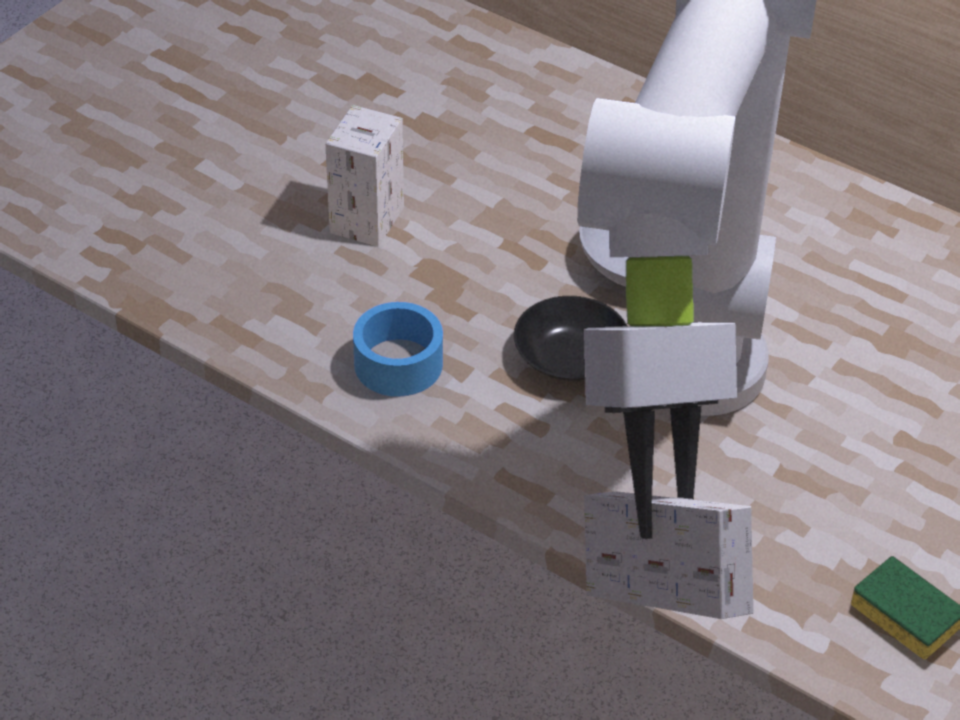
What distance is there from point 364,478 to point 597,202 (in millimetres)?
1572

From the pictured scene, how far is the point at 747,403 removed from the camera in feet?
7.083

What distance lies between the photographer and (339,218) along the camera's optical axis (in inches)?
91.39

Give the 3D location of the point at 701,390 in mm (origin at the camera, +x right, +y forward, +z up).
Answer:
(184, 1688, -25)

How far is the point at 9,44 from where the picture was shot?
2.585 metres

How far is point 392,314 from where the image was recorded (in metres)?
2.197

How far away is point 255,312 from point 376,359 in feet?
0.619

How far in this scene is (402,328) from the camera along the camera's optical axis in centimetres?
221.3

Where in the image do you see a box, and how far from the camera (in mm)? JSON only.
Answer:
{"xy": [676, 558], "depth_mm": 1669}

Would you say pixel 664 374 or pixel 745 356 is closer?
pixel 664 374

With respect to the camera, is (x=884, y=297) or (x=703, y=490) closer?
(x=703, y=490)

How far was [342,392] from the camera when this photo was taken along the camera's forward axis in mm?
2169

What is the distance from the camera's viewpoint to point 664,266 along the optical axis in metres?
1.666

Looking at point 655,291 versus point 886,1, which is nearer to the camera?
point 655,291

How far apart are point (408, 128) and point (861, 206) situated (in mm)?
553

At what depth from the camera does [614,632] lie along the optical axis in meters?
2.971

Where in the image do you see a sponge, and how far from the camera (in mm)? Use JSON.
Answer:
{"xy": [907, 607], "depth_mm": 1945}

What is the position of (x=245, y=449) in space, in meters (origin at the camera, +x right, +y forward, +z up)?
(-0.371, 3.211, -0.141)

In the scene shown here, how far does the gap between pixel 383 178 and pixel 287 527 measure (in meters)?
0.961
